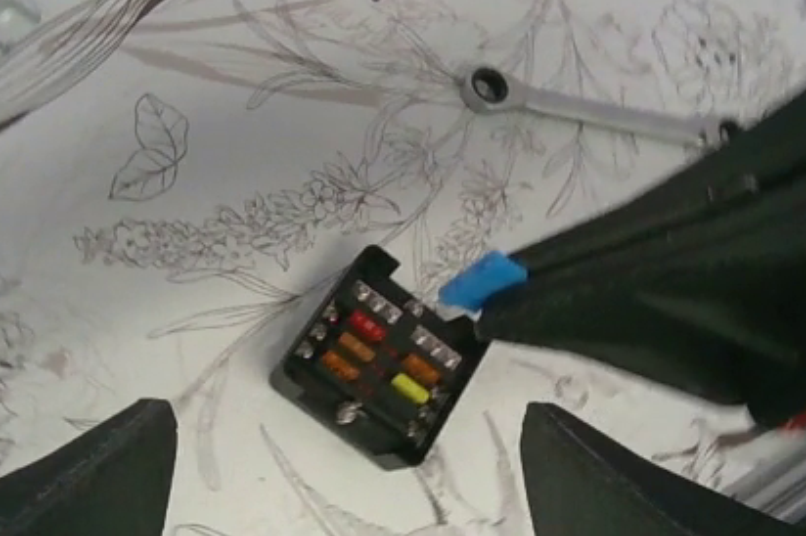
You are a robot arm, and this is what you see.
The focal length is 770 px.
Q: Between the fuse box @ x=374, y=357 and the metal wrench @ x=589, y=108, which sits closer to the tool tip? Reply in plain English.
A: It's the fuse box that's closer.
